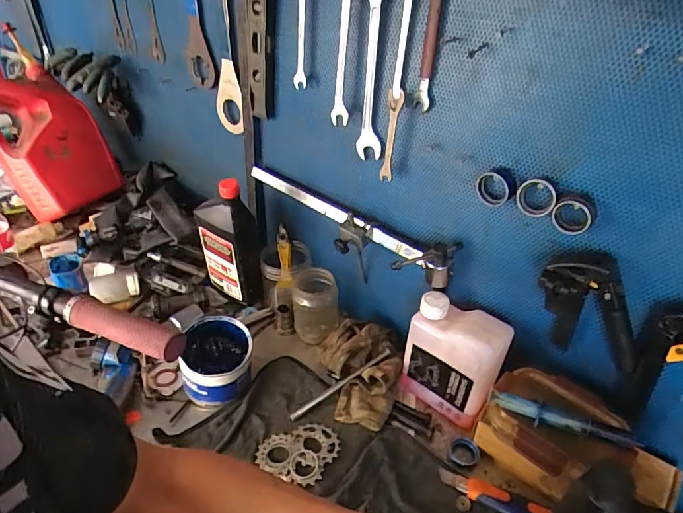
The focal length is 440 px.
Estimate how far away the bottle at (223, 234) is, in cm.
76.8
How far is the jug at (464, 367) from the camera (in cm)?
62.3
